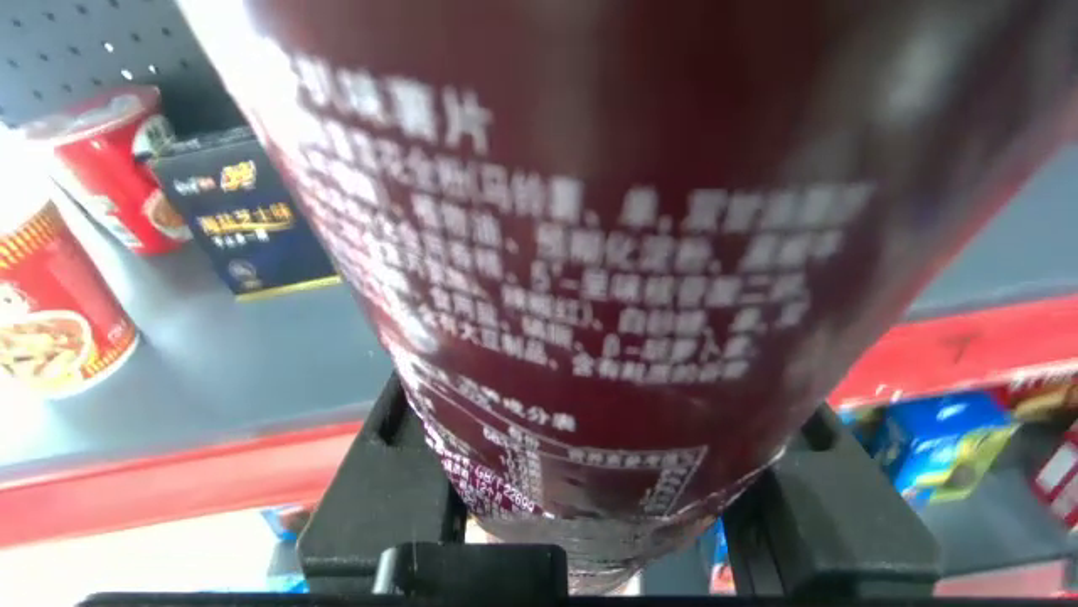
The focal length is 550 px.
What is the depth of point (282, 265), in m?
0.36
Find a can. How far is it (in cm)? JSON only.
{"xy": [106, 135], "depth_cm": 37.5}
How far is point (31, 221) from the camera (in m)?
0.28
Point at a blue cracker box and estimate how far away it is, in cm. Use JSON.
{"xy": [219, 177], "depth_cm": 31.9}
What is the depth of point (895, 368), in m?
0.28
